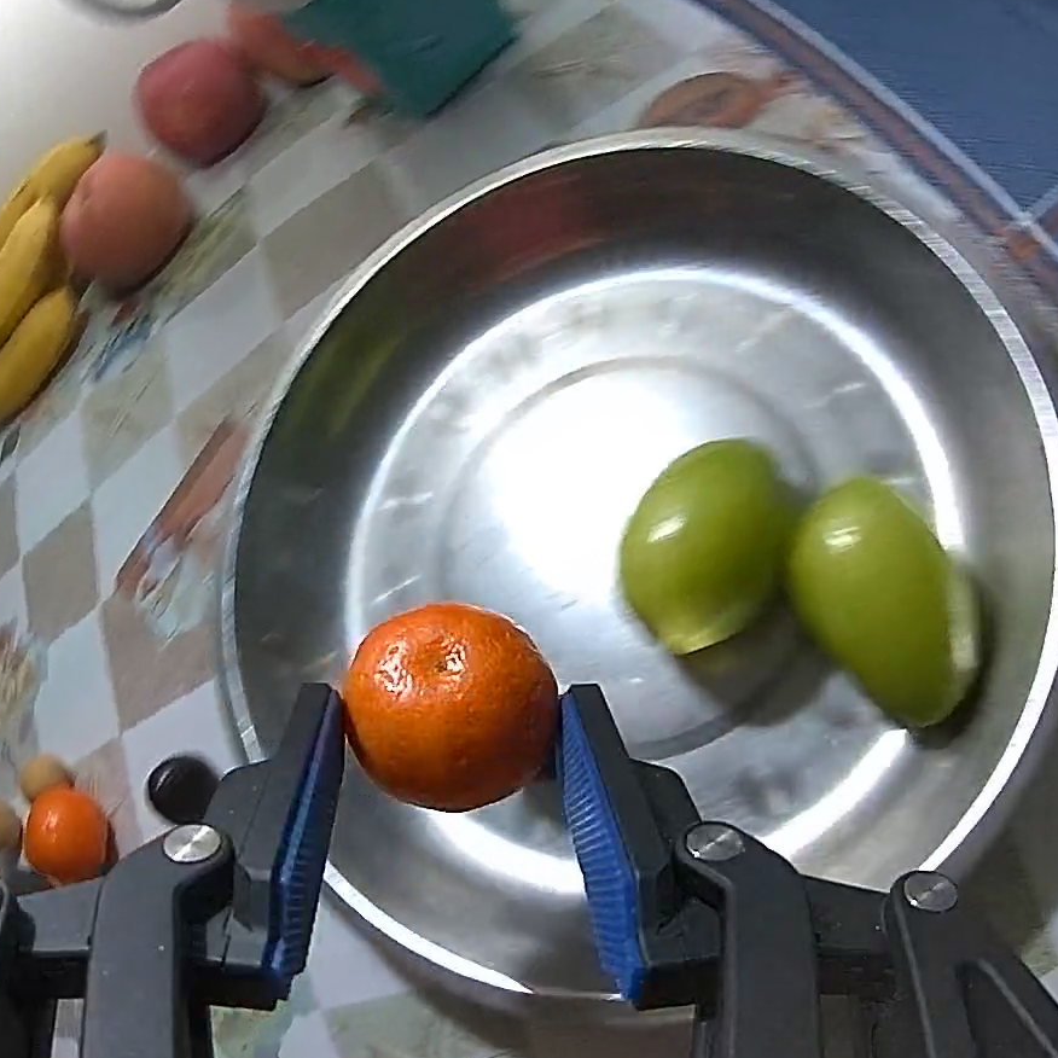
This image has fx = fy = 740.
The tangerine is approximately 3.4 cm in width.
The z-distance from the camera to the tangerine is 10.7 cm.
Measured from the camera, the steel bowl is 12.0 cm away.
